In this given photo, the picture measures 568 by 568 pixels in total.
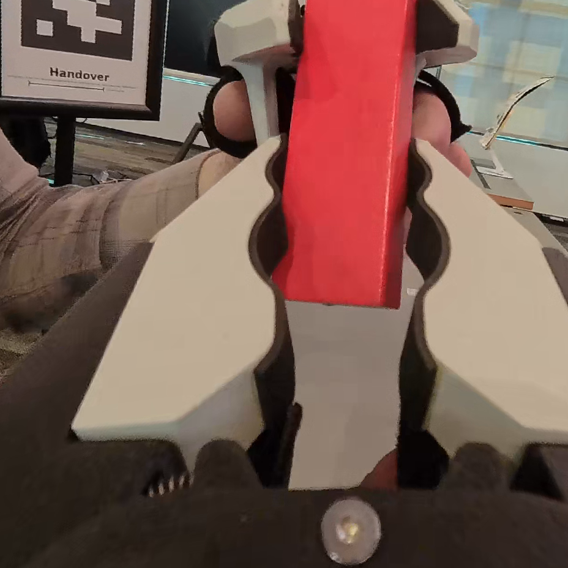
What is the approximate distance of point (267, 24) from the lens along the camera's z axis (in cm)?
10.6

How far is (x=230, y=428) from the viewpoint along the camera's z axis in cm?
7.5

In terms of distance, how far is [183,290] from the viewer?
8.7 centimetres

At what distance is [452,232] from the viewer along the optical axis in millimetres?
92

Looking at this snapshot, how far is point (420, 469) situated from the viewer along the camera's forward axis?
35.2 cm

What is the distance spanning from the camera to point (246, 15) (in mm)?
119

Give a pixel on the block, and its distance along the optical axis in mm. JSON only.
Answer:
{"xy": [348, 132], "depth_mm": 112}

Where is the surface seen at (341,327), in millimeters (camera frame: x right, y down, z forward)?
(76, 46, 622)

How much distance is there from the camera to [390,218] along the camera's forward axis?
10.8 cm

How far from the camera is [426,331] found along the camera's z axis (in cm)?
7.6
